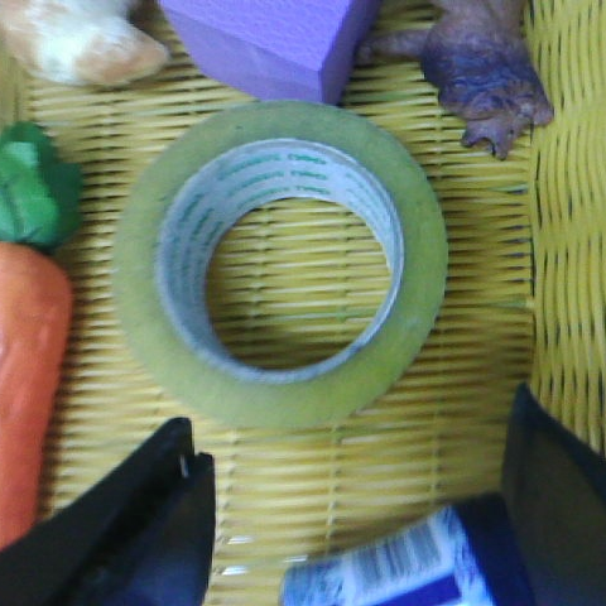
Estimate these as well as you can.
Operator: Compare the toy carrot and the yellow basket seen at <586, 283>: which one is closer to the gripper's fingertips?
Robot: the yellow basket
Operator: Is the gripper's fingertip position short of the yellow tape roll after moving 0.07m forward? Return a boolean.
Robot: true
Operator: The purple block seen at <274, 49> doesn't move. Which way, right or left, does the toy carrot need to travel in the image to reach it?
Robot: right
Operator: The yellow tape roll is where the toy carrot has to end up. Which way does it move, left or right?
Robot: right
Operator: Toward the yellow basket seen at <586, 283>, does the yellow tape roll need to move up or down in the image?
Robot: down
Operator: Toward the purple block seen at <274, 49>, does the yellow tape roll need to move up or down in the image?
Robot: up
